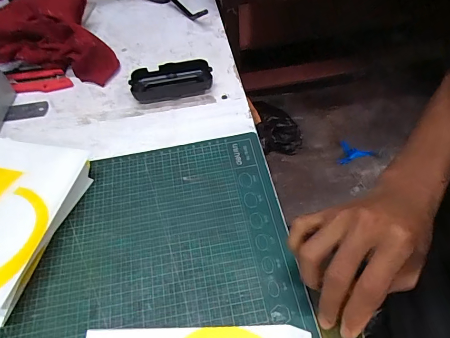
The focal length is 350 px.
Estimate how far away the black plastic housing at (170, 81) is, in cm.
49.5
